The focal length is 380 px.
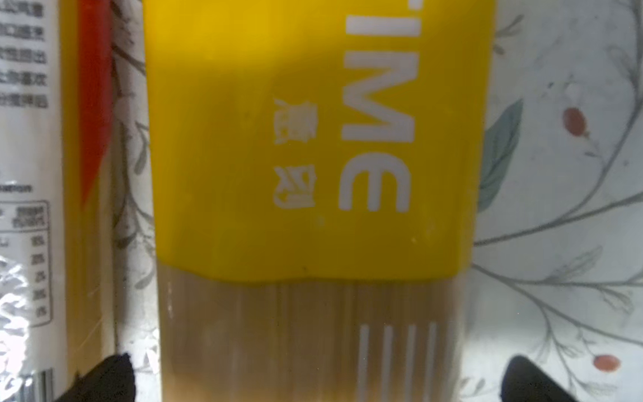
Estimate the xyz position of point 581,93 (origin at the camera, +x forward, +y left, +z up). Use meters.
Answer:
(0.101, -0.071, 0.028)

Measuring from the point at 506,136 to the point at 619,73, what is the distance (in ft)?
0.11

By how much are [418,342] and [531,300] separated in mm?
47

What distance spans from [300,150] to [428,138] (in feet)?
0.09

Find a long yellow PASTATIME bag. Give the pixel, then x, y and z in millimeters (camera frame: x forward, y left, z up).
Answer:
[310, 97], at (75, 2, 20)

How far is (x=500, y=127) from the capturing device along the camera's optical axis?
10.4cm

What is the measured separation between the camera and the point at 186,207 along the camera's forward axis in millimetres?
83

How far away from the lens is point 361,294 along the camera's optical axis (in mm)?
87

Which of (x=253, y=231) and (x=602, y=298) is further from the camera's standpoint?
(x=602, y=298)

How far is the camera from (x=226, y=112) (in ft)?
0.25

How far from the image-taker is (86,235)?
10.0 centimetres

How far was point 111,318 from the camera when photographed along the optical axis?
11.8cm

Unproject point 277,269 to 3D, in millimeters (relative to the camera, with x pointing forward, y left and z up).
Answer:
(84, 10, -14)

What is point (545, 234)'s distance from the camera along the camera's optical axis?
0.366 feet

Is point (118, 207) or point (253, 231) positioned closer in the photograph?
point (253, 231)

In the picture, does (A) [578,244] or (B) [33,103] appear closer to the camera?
(B) [33,103]

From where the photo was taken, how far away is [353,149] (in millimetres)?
79

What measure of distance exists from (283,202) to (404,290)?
33 millimetres
